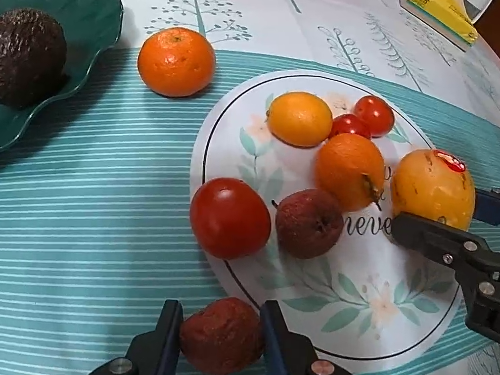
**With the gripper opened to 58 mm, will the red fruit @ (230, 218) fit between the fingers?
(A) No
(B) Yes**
(B) Yes

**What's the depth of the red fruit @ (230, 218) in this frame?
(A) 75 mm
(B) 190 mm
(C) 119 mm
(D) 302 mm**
(C) 119 mm

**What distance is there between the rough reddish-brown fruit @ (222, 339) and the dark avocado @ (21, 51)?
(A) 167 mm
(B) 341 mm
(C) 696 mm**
(A) 167 mm

